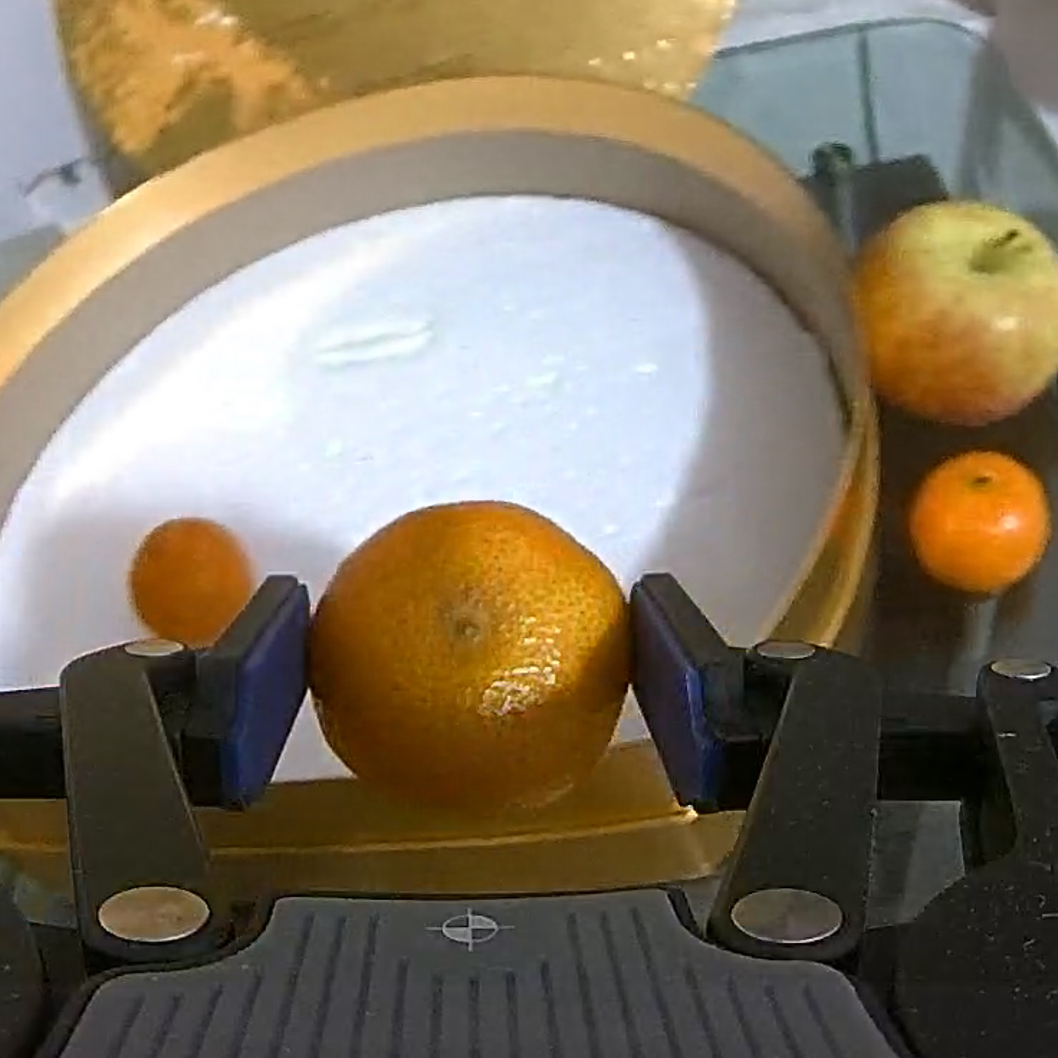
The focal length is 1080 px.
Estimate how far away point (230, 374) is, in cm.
46.2
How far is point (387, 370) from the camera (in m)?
0.435
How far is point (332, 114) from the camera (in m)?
0.475
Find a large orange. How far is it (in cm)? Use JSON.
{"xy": [470, 659], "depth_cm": 12.5}
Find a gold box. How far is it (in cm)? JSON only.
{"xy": [173, 203], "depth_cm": 47.7}
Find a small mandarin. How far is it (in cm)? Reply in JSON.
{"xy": [190, 572], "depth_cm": 34.2}
